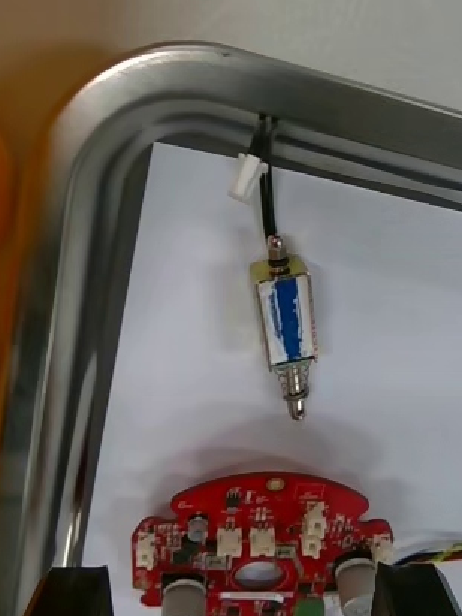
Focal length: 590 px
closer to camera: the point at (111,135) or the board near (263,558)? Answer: It looks like the point at (111,135) is nearer.
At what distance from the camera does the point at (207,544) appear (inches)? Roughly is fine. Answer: Maybe 8 inches.
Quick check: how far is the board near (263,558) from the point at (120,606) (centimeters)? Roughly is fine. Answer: Close to 6 centimeters.
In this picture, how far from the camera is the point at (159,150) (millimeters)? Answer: 158 millimeters.
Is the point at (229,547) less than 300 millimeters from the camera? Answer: yes
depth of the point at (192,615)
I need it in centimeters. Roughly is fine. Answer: Roughly 20 centimeters from the viewpoint.
